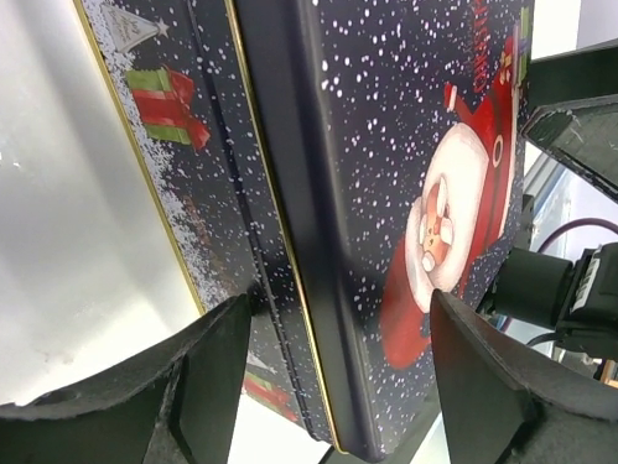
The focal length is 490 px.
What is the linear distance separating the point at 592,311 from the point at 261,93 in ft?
1.096

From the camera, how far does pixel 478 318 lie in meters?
0.117

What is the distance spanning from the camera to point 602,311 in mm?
334

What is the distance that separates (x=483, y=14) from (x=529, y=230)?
38.2cm

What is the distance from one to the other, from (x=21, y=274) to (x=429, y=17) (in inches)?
4.91

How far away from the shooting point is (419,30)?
12.2cm

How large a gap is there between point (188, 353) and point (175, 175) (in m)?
0.057

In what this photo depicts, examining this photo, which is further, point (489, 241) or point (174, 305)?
point (489, 241)

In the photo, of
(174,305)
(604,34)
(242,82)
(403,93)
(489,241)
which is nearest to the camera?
(242,82)

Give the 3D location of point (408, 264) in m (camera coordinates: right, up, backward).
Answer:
(0.030, -0.010, -0.145)

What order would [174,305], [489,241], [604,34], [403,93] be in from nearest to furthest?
[403,93] → [174,305] → [489,241] → [604,34]

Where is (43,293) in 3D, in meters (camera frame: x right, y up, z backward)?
(-0.071, -0.017, -0.135)

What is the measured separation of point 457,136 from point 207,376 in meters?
0.108

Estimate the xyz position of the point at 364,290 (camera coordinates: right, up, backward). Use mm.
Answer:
(15, -15, -128)

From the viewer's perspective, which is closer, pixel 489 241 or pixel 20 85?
pixel 20 85

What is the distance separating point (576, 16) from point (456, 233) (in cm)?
44.3

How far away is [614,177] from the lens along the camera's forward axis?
17.3cm

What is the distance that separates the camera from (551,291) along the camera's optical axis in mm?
379

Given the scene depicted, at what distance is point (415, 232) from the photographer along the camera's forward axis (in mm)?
146

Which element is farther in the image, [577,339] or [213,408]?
[577,339]

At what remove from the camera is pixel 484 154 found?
182mm

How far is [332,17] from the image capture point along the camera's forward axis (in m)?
0.095

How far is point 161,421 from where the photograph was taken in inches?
3.11
